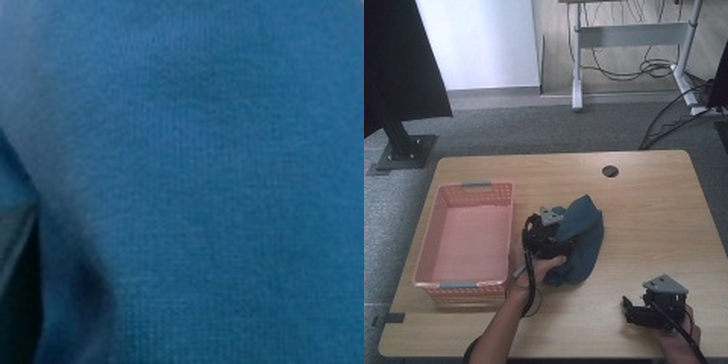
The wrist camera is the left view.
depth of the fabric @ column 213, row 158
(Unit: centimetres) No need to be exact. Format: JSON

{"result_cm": 7}

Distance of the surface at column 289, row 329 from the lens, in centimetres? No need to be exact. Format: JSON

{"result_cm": 6}

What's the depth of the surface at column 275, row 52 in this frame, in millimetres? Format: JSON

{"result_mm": 73}

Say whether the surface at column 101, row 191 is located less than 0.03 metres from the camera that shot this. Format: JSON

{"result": false}

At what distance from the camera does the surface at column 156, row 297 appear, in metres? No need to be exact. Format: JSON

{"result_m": 0.06}

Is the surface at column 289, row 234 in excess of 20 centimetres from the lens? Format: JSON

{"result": false}

